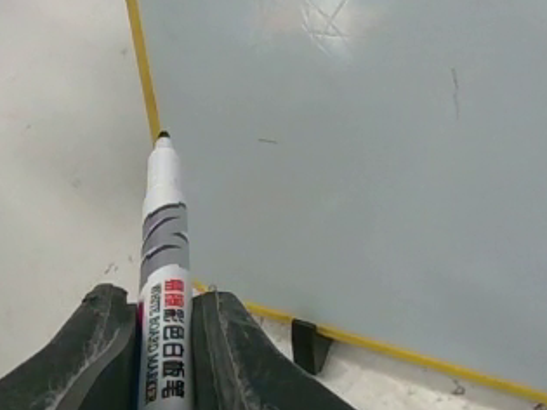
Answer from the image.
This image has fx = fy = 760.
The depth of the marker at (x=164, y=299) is 13.0cm.
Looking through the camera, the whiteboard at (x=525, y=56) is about 27.9cm away.
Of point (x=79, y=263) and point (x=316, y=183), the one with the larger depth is point (x=79, y=263).
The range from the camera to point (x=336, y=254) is 38.0cm.
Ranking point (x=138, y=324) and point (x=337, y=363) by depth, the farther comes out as point (x=337, y=363).
